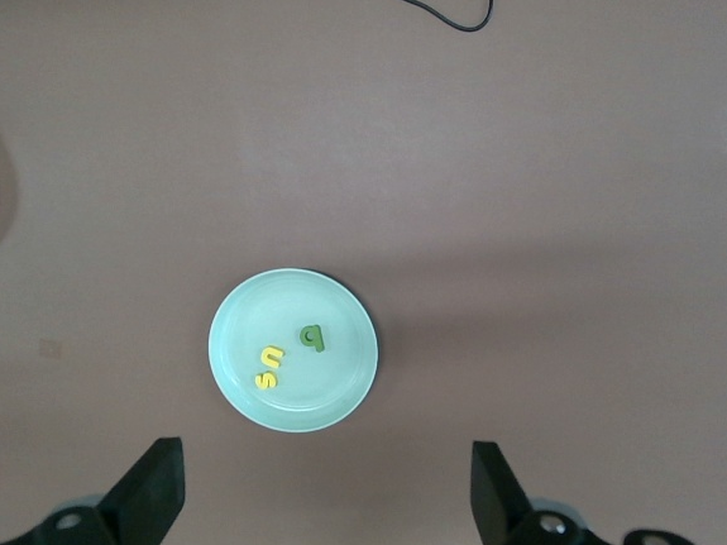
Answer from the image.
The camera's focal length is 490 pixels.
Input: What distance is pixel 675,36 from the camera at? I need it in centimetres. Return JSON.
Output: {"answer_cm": 51.1}
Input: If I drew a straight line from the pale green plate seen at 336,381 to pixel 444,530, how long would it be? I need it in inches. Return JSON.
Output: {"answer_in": 9.4}
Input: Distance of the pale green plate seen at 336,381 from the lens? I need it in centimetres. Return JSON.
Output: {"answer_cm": 58.7}
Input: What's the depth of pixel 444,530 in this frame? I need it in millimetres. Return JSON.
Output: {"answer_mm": 614}
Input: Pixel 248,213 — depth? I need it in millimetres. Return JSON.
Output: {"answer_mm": 571}
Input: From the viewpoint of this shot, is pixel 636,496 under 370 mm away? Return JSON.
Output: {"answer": false}
